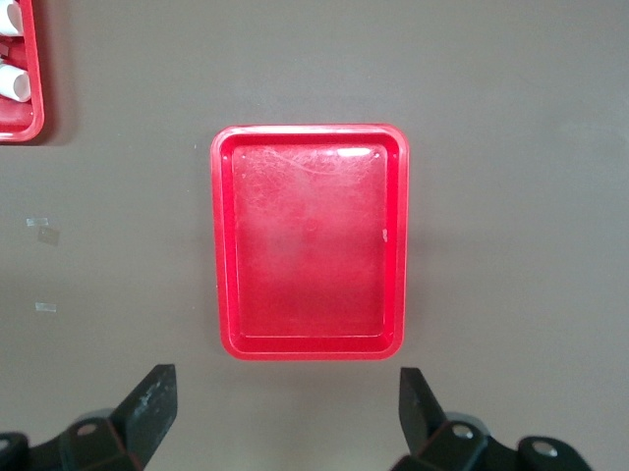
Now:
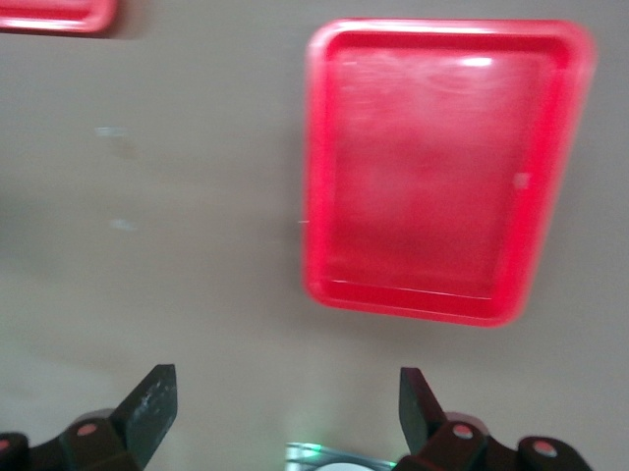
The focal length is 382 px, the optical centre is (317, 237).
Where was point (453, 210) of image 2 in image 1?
[338, 264]
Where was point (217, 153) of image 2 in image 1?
[137, 234]
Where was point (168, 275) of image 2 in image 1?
[91, 352]
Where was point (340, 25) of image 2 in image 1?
[232, 130]
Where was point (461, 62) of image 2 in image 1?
[325, 152]
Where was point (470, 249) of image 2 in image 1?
[357, 295]
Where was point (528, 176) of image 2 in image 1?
[386, 231]
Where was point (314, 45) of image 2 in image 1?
[214, 145]
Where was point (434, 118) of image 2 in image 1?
[312, 193]
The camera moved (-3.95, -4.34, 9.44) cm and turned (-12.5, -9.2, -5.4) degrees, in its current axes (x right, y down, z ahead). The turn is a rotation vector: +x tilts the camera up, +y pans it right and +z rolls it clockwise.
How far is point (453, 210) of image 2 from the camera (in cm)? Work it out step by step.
Same point in image 1: (338, 264)
Lens distortion: small
With the camera's turn undone = (338, 264) rotated by (12.5, 9.2, 5.4) degrees = (402, 185)
Parallax in x = 402 - 453 = -51 px
Pixels from centre = 402 - 317 = 85 px
Depth = (focal length * move right - pixels from centre * move ahead) / parallax = (382 * (-3.95) - 85 * 9.44) / (-51) = (-1508.9 - 802.4) / (-51) = -2311.3 / (-51) = 45.3 cm
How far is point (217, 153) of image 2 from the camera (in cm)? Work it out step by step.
Same point in image 1: (137, 234)
Lens distortion: small
With the camera's turn undone = (137, 234) rotated by (12.5, 9.2, 5.4) degrees = (208, 138)
Parallax in y = 138 - 153 = -15 px
Pixels from centre = 138 - 237 = -99 px
Depth = (focal length * move down - pixels from centre * move ahead) / parallax = (382 * (-4.34) - (-99) * 9.44) / (-15) = (-1657.88 - (-934.56)) / (-15) = -723.32 / (-15) = 48.2 cm
